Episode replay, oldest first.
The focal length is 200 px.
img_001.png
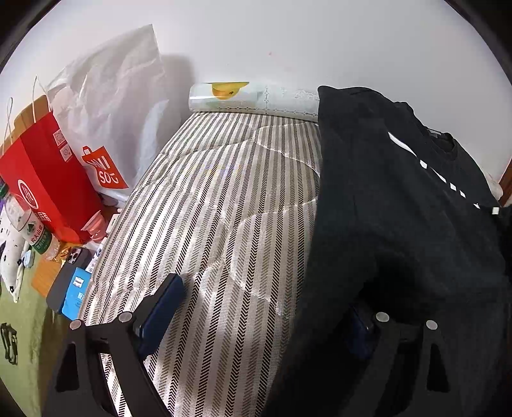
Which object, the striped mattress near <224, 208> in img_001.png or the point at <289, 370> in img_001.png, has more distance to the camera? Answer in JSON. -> {"answer": "striped mattress near <224, 208> in img_001.png"}
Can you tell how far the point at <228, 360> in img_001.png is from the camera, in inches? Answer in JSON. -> {"answer_in": 3.4}
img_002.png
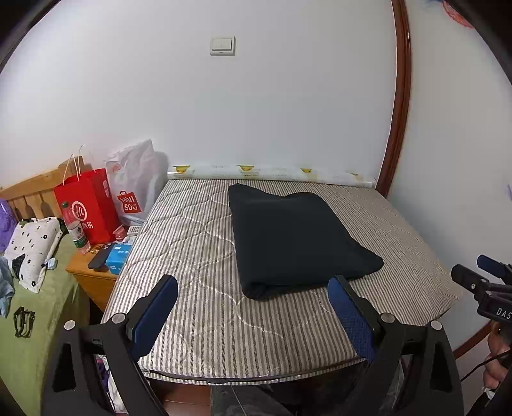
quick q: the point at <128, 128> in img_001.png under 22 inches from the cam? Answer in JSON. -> {"answer": true}
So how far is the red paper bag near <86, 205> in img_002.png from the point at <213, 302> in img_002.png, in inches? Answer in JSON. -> {"answer_in": 23.7}
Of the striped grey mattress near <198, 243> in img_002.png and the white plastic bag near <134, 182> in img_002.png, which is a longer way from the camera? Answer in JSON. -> {"answer": "white plastic bag"}
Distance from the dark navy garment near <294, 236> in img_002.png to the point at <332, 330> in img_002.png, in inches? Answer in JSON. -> {"answer_in": 7.4}
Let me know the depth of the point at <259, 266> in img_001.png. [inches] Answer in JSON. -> {"answer_in": 4.8}
